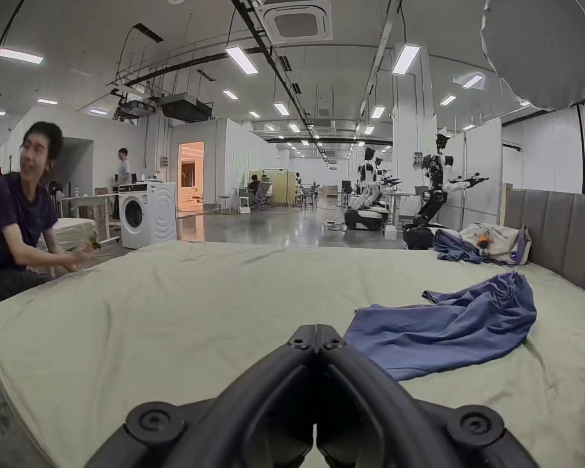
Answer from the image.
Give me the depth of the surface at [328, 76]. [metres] 6.50
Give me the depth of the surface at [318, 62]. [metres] 6.07
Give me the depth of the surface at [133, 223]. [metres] 2.63
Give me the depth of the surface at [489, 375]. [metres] 0.25
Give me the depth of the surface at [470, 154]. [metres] 2.68
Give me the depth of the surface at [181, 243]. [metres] 1.18
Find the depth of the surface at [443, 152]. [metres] 2.44
